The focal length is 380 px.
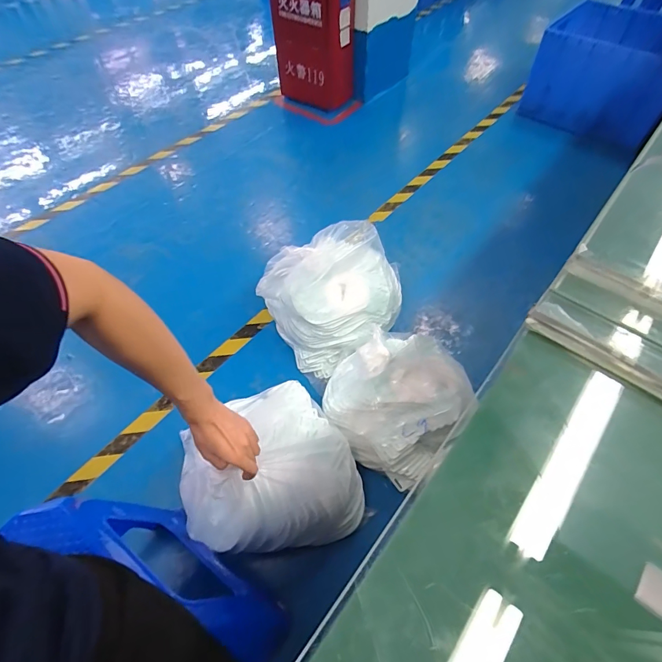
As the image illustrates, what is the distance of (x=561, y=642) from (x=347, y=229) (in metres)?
1.041

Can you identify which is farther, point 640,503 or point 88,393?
point 88,393

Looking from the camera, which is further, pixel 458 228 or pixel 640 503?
pixel 458 228

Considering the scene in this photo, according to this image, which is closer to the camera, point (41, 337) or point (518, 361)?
point (41, 337)

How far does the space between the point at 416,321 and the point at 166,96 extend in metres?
1.967

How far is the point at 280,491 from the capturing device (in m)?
0.658

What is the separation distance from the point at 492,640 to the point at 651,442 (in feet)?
1.811

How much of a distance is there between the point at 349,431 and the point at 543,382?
622 millimetres

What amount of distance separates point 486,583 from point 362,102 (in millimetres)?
2062

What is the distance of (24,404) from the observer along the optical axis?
101.2 centimetres

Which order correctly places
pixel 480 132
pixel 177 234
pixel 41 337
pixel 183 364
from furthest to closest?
pixel 480 132 > pixel 177 234 > pixel 183 364 > pixel 41 337

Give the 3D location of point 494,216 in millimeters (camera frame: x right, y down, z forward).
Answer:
(655, -460, 1534)

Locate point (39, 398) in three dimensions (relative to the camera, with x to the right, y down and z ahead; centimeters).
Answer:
(-78.2, 18.1, 102.6)

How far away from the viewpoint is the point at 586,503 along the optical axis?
92.8 cm

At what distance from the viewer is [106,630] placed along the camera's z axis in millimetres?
316

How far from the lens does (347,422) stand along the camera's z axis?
89.6 cm

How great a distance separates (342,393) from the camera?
3.012 feet

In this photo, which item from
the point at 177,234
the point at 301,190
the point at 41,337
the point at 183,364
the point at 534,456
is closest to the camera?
the point at 41,337

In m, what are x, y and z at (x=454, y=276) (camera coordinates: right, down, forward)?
(0.435, -0.190, 1.347)

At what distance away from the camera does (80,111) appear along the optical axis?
79.68 inches

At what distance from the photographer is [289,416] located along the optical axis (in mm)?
843

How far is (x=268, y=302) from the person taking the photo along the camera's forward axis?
1054 mm

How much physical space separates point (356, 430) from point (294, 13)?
182.1 centimetres
